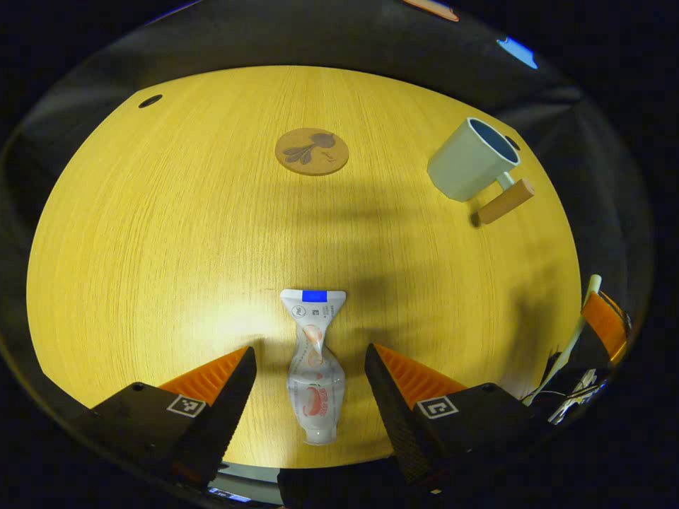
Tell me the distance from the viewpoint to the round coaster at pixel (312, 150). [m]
0.237 m
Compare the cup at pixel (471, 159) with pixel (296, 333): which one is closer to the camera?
Pixel (296, 333)
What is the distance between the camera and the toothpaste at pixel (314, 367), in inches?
5.5 in
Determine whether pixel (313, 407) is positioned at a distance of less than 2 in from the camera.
No
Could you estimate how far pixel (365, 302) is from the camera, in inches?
7.7 in
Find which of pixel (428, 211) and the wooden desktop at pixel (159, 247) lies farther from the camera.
Pixel (428, 211)
